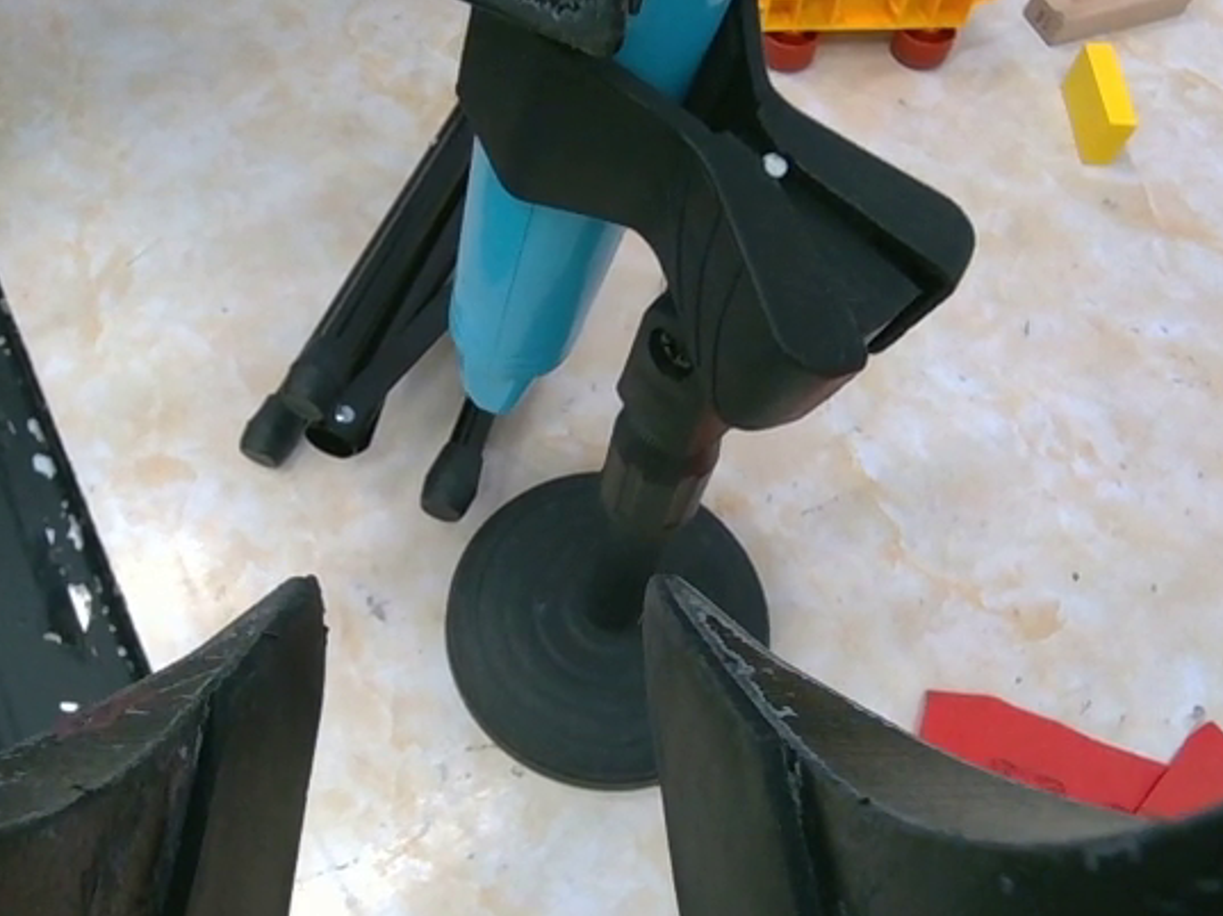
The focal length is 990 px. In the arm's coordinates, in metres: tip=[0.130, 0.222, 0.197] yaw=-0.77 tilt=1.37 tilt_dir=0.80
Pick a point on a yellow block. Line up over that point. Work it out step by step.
Yellow block: at (1103, 119)
Spot straight below the gripper: (492, 807)
Gap right in the picture ≈ 0.262 m
Gap up in the picture ≈ 0.280 m
Picture right, in the arm's axes = (cos(yaw), sin(yaw)) = (cos(-0.77), sin(-0.77)) = (0.718, -0.696)
Picture up, in the arm's axes = (-sin(yaw), cos(yaw)) = (0.696, 0.718)
Move = gap right * picture right + gap up * picture up = 0.262 * (0.718, -0.696) + 0.280 * (0.696, 0.718) = (0.383, 0.019) m
New position = tip + move = (0.130, 0.222) + (0.383, 0.019) = (0.513, 0.241) m
Distance to move = sqrt(0.383^2 + 0.019^2) = 0.383 m
Lined up before the move (within 0.02 m)? 0.383 >= 0.02, so no
